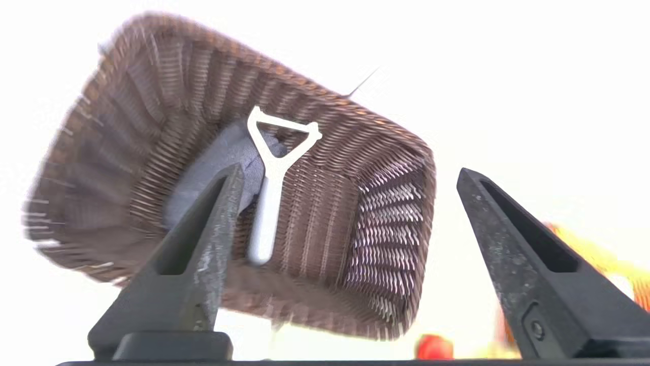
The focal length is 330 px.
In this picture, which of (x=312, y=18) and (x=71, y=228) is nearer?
(x=71, y=228)

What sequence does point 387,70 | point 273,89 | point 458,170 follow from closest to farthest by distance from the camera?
point 387,70, point 273,89, point 458,170

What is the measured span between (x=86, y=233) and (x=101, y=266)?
0.036 metres

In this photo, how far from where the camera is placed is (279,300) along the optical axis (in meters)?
0.245

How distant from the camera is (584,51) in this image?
0.694 feet

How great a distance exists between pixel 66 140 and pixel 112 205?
0.242 ft

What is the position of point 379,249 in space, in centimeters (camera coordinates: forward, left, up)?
(34.1, -5.7, -6.7)

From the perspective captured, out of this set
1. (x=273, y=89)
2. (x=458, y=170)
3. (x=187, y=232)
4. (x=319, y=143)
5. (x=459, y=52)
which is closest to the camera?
(x=187, y=232)

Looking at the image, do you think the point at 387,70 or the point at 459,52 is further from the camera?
the point at 387,70

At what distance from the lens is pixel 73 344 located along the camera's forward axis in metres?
0.261

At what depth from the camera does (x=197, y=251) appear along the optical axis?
8.1cm

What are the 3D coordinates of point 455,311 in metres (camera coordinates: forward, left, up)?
(0.427, -0.172, -0.165)

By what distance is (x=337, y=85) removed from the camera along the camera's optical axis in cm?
29.5

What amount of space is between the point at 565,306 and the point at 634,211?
1.436 feet

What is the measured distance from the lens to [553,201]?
39.7 cm

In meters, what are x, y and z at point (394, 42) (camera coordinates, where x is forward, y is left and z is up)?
(0.240, -0.052, 0.105)

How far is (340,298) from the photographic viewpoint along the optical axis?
12.18 inches

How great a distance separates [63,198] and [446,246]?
1.380 ft

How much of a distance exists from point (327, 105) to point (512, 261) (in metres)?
0.235

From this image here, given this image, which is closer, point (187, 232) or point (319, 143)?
point (187, 232)

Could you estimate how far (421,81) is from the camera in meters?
0.269

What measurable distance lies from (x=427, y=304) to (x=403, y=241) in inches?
5.68

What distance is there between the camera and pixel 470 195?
11.6cm
